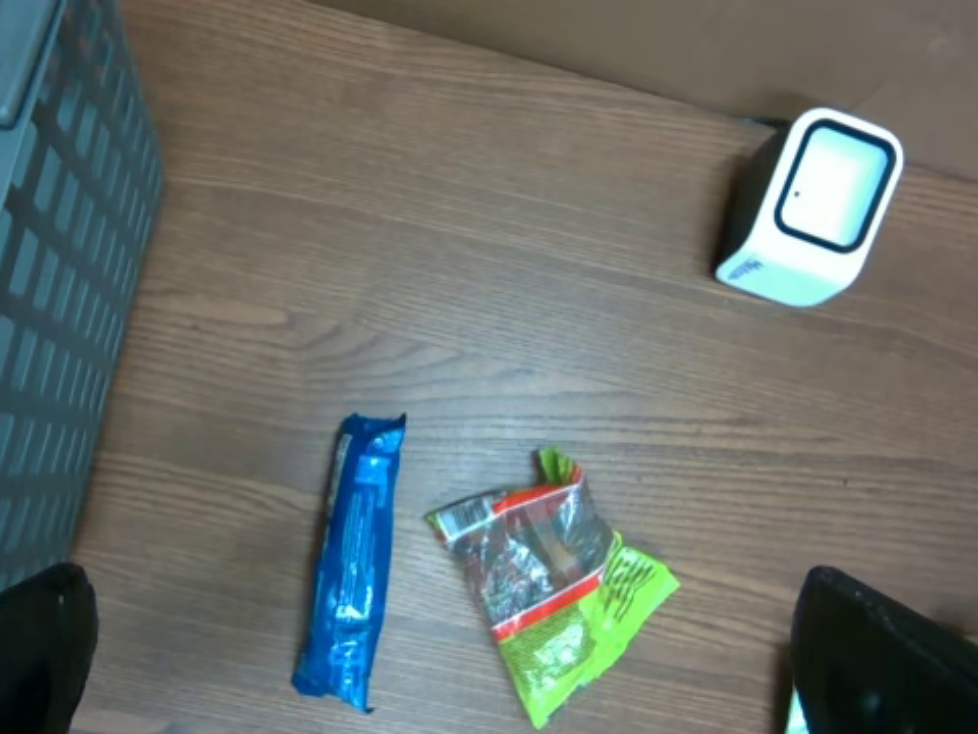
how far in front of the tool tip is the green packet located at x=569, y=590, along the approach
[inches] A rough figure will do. Roughly 10 in ahead of the tips.
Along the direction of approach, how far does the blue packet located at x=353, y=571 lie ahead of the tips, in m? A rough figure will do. 0.25 m forward.
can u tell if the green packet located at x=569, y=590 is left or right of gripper My answer: right.
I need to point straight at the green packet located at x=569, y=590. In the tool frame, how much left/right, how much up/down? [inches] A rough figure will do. Go 4 in to the right and 10 in down.
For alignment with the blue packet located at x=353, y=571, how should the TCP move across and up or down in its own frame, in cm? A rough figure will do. The in-plane displacement from the gripper axis to the blue packet located at x=353, y=571 amounts to 5 cm to the left and 23 cm down.
